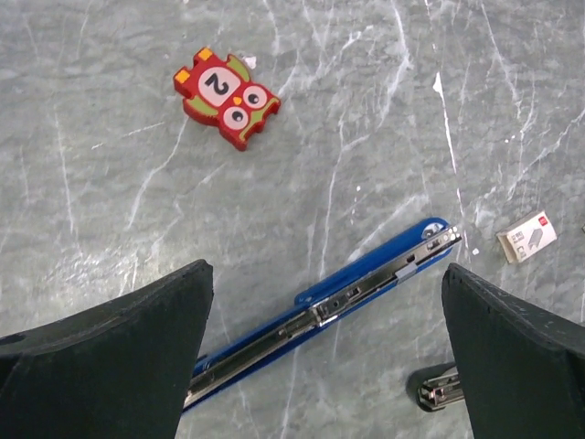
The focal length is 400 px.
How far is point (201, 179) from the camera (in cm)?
29.7
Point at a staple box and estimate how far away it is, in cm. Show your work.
Position in the image: (525, 238)
Edges: (518, 222), (535, 252)
Size in the image = √((535 − 518)² + (252 − 222)²) = 34 px
True size ≈ 3.3 cm
Depth = focal length × true size ÷ size in the image = 400 × 3.3 ÷ 34 = 38.8 cm
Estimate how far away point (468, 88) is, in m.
0.394
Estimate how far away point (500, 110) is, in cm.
40.3
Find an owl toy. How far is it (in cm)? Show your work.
Position in the image: (228, 102)
Edges: (192, 68), (262, 128)
Size in the image = √((262 − 192)² + (128 − 68)²) = 92 px
True size ≈ 6.5 cm
Depth = focal length × true size ÷ size in the image = 400 × 6.5 ÷ 92 = 28.3 cm
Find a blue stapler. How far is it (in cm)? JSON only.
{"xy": [422, 244], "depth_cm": 31.8}
